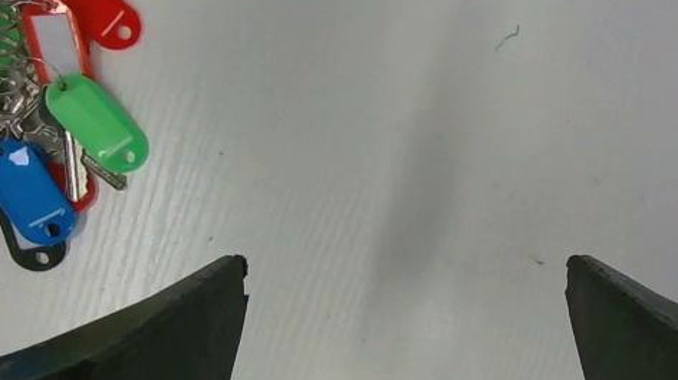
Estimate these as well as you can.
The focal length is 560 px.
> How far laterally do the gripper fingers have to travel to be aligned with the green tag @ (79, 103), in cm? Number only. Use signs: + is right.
-14.1
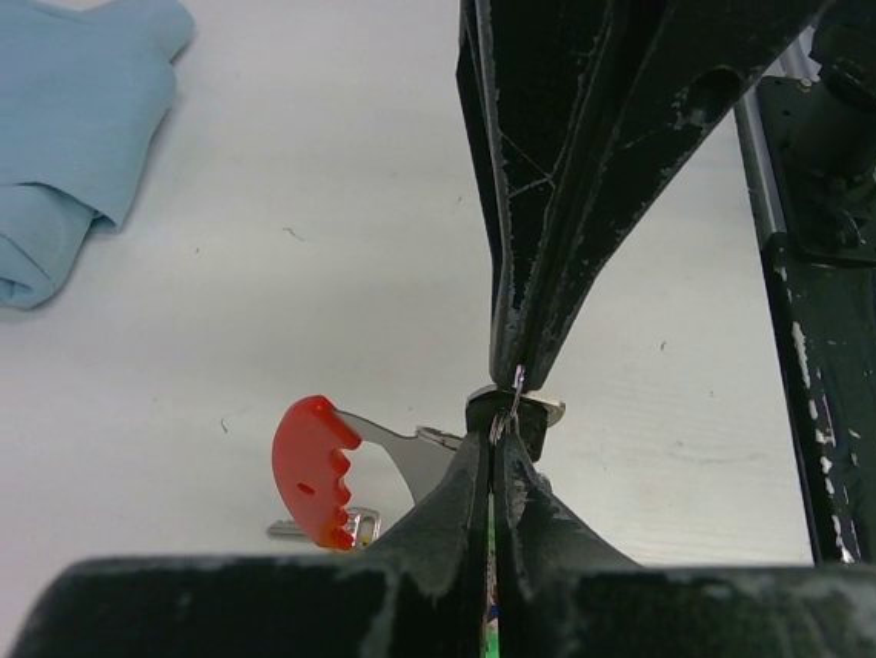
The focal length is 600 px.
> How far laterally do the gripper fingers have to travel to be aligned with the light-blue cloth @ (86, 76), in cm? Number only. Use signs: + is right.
-25.4
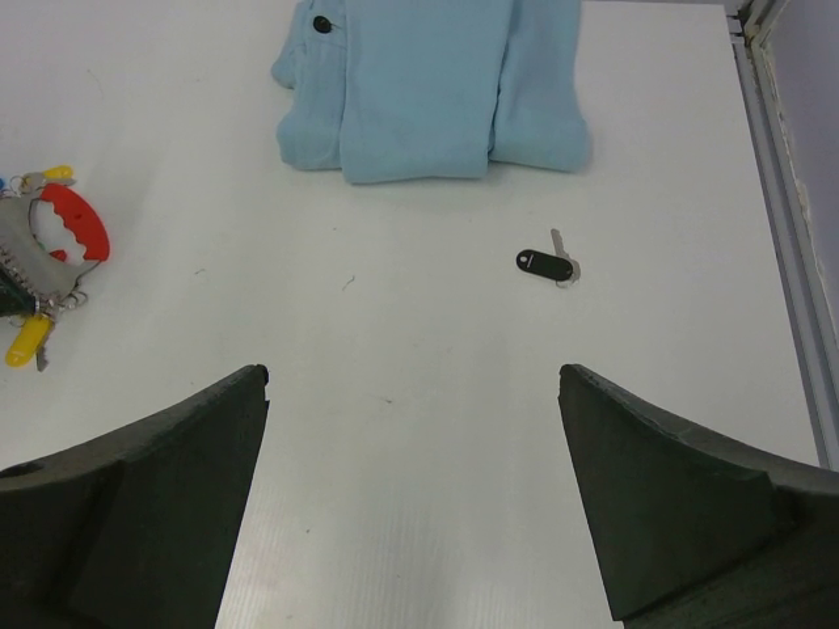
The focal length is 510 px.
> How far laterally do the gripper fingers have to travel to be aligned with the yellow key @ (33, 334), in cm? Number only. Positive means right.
-32.3
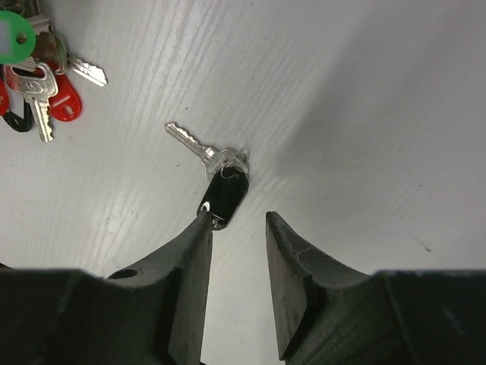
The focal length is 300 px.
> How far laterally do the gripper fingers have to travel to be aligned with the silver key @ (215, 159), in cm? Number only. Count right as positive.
-1.4
